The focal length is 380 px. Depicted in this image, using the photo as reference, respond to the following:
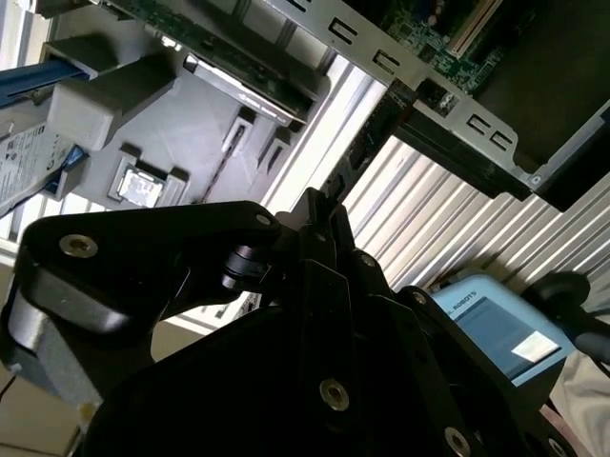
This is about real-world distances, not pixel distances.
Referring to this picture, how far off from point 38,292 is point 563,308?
0.52 m

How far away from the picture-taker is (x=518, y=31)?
293 mm

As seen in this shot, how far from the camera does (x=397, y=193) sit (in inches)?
15.00

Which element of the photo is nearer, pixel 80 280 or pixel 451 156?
pixel 80 280

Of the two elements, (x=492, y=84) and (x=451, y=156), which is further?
(x=492, y=84)

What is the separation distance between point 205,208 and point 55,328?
45 mm

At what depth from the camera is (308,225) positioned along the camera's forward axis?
121 millimetres

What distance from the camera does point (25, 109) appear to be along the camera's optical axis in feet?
0.75

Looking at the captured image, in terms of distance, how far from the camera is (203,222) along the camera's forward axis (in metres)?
0.09

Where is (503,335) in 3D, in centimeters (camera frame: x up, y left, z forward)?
(-13.0, -24.0, 45.0)

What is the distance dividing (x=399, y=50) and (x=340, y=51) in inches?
0.97

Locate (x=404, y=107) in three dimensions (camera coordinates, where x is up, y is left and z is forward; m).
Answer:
(0.040, -0.034, 0.126)

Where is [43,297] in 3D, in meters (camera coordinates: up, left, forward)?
(-0.012, 0.047, 0.067)

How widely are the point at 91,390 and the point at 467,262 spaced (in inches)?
16.97

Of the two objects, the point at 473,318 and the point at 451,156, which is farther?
the point at 473,318

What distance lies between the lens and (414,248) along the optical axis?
0.42 m

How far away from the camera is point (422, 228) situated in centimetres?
40.5

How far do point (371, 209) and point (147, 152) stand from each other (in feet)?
0.73

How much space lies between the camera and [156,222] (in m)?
0.09

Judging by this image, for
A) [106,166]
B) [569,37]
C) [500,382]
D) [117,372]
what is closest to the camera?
[117,372]

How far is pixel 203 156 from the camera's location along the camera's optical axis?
1.143 ft

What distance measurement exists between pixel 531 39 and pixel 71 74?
340 mm

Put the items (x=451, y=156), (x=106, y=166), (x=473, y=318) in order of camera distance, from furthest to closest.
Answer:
(x=473, y=318) → (x=106, y=166) → (x=451, y=156)
